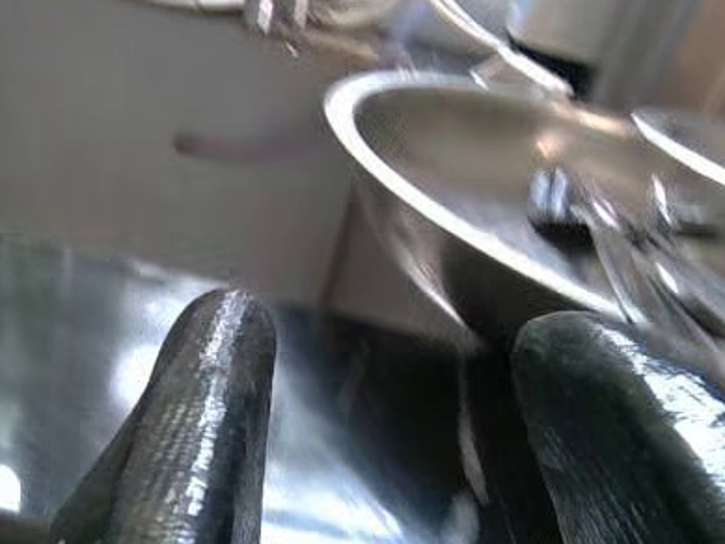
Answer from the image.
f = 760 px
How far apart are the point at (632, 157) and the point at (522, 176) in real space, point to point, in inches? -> roughly 1.5in
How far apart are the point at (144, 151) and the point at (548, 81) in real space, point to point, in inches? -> roughly 12.0in
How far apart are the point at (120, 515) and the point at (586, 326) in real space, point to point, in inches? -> roughly 2.2in
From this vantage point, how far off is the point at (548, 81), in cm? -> roughly 41.4cm
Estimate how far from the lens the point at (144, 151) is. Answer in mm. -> roughly 565mm
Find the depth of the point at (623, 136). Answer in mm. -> roughly 271mm
